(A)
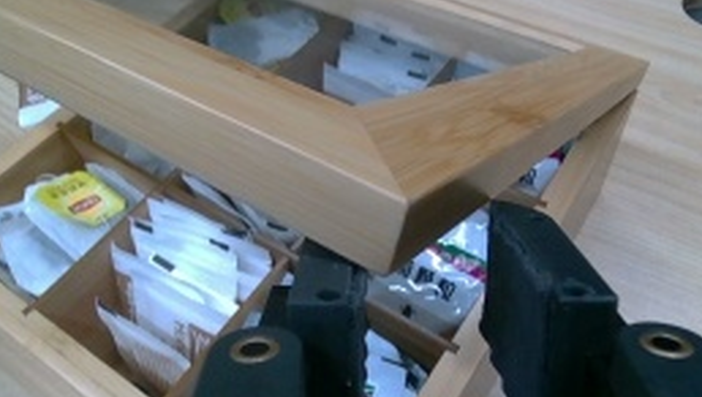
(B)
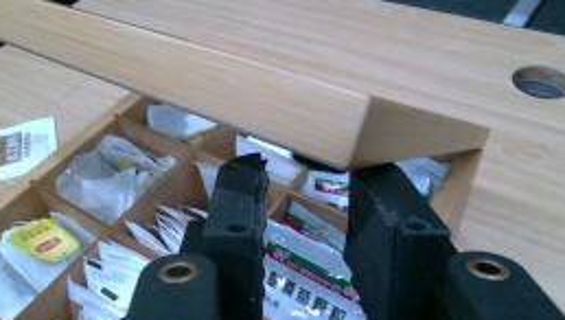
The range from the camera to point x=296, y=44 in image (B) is 50 cm.
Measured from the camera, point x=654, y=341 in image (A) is 7 cm away.
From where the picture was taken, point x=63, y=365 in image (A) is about 21 cm away.
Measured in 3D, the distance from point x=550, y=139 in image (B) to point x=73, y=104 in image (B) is 42 cm.
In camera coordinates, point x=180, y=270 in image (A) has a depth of 23 cm.
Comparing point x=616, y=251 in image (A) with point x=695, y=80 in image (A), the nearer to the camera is point x=616, y=251 in image (A).
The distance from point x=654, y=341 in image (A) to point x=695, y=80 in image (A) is 35 cm.
